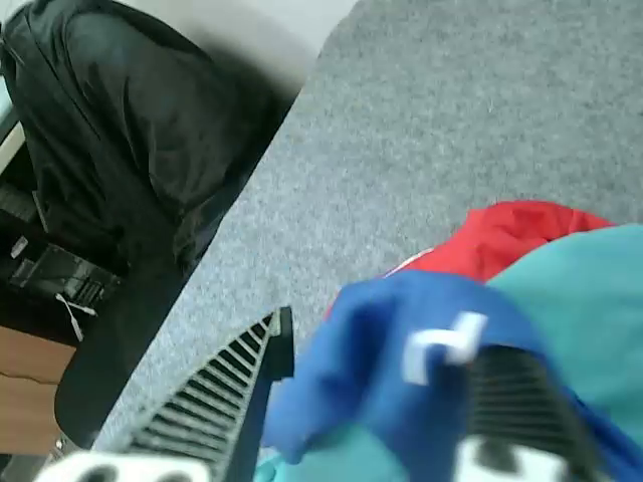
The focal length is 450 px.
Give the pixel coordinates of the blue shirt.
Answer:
(392, 352)

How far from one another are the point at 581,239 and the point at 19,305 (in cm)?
173.9

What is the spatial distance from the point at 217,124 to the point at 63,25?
0.227 meters

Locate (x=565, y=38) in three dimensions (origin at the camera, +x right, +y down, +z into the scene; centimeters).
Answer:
(21.0, -17.4, 38.9)

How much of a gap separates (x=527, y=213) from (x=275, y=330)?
25.4 cm

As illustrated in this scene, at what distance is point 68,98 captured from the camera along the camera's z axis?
0.610 metres

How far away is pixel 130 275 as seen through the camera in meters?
0.978

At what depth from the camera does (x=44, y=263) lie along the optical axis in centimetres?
161.9

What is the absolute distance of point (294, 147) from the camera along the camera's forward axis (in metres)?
0.472

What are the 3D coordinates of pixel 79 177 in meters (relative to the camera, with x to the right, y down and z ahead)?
(-0.400, -0.108, 0.758)

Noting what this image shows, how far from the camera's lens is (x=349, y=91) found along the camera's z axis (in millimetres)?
472

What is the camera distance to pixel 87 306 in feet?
5.786

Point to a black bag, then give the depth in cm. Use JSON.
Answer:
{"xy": [110, 131], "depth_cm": 61.6}

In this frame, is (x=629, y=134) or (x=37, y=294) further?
(x=37, y=294)

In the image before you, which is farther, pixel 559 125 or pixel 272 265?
pixel 272 265

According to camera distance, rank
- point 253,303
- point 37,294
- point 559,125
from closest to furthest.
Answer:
1. point 559,125
2. point 253,303
3. point 37,294

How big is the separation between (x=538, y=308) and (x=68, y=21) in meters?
0.603

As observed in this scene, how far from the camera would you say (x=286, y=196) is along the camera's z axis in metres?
0.447

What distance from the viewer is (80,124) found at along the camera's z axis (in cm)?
63.1
